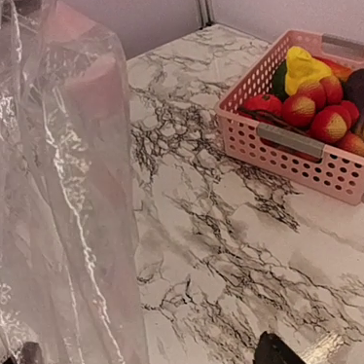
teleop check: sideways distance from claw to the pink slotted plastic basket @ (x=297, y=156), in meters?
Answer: 0.179 meters right
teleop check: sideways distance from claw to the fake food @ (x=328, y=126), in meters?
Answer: 0.193 meters right
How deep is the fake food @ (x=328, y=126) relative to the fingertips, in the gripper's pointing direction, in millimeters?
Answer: 243 millimeters
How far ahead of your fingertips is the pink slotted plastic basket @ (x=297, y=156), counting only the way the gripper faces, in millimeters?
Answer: 276 millimeters
